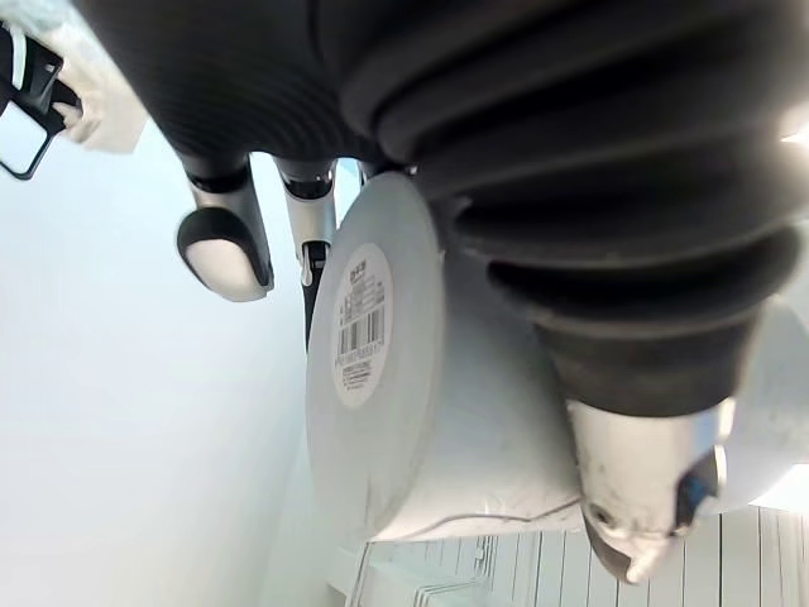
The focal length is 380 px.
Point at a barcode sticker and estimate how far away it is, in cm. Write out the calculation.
Location: (363, 306)
Edge pixels: (359, 405), (364, 245)
Apparent size = sqrt((364 - 359)**2 + (405 - 245)**2) = 160 px
Actual size ~ 4.0 cm
Depth = focal length * actual size / apparent size = 380 * 4.0 / 160 = 9.5 cm
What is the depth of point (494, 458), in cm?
7.8
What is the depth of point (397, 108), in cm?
5.5
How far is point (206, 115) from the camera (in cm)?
7.7
